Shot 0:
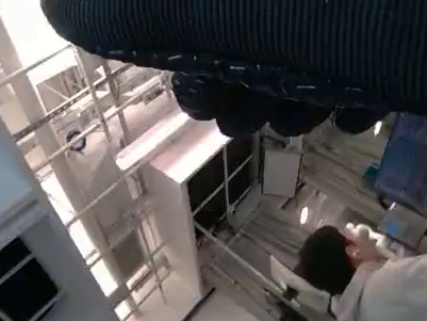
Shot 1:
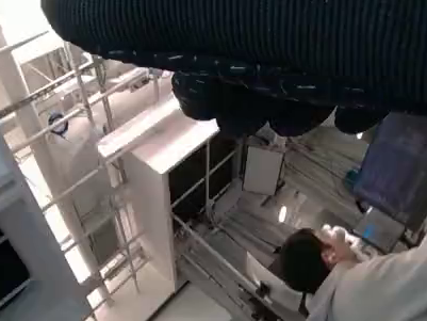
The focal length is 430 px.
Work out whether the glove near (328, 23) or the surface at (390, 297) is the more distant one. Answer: surface at (390, 297)
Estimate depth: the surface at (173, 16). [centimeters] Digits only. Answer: 8
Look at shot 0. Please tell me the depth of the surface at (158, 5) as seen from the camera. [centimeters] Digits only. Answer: 8
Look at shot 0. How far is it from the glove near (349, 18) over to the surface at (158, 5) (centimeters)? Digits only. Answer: 3
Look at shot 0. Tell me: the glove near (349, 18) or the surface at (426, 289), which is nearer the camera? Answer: glove near (349, 18)
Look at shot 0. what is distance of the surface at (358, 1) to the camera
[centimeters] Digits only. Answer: 6
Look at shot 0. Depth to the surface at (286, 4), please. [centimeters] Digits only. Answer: 7
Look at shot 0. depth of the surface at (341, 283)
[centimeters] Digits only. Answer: 119
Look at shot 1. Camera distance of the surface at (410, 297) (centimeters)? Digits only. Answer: 109
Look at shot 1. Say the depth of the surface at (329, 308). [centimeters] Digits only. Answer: 123
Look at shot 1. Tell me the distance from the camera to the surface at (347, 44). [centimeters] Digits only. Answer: 6
